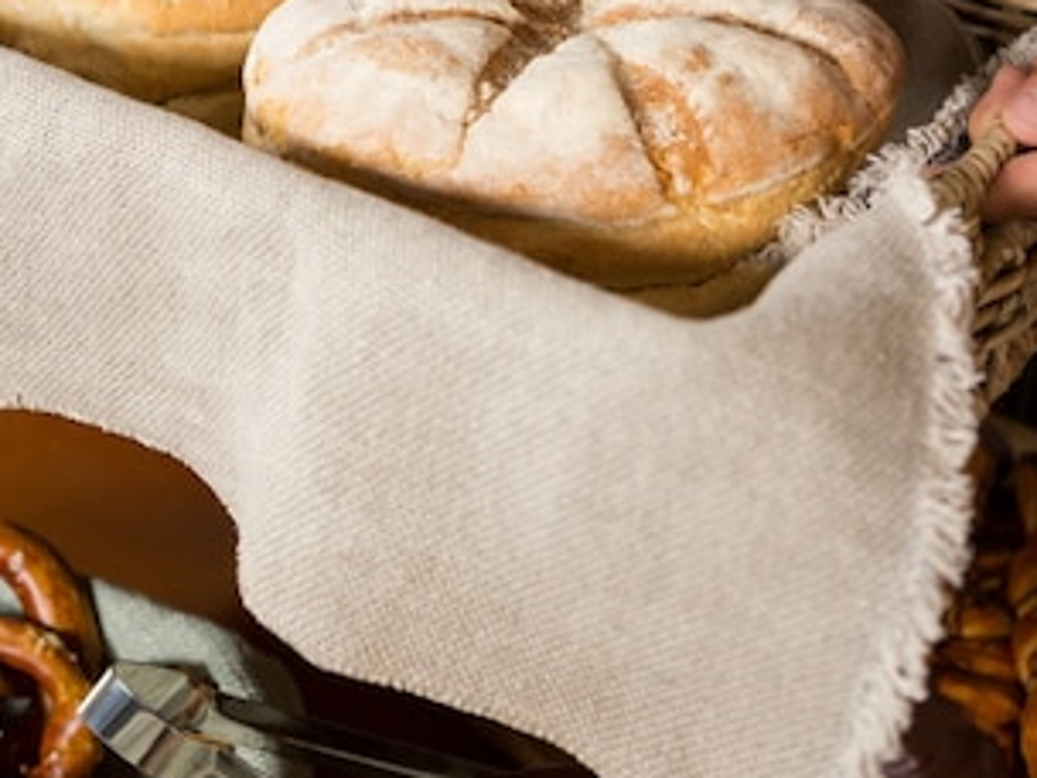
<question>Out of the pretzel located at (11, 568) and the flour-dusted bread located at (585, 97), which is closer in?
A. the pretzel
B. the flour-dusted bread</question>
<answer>B. the flour-dusted bread</answer>
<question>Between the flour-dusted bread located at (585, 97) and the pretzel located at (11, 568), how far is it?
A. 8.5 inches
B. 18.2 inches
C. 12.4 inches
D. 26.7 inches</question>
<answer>C. 12.4 inches</answer>
